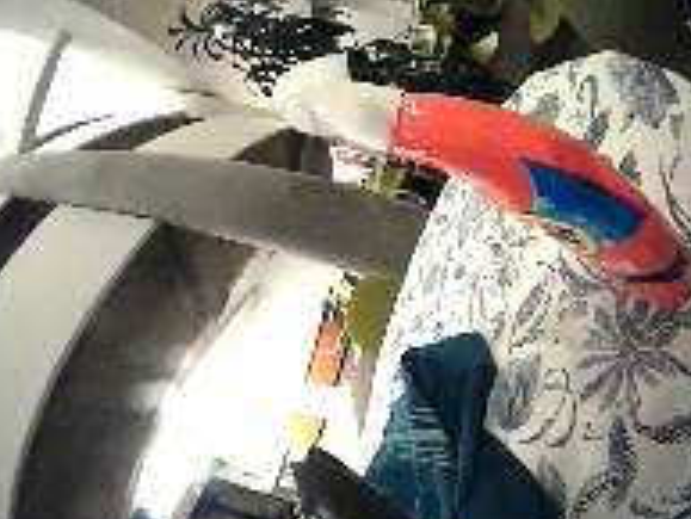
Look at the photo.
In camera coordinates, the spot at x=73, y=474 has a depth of 956 millimetres.
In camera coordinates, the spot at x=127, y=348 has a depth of 1632 millimetres.
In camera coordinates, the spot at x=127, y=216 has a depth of 1810 millimetres.
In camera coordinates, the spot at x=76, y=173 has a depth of 1747 millimetres.
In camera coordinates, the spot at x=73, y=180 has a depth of 1744 millimetres.
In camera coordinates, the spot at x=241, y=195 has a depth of 1818 millimetres.
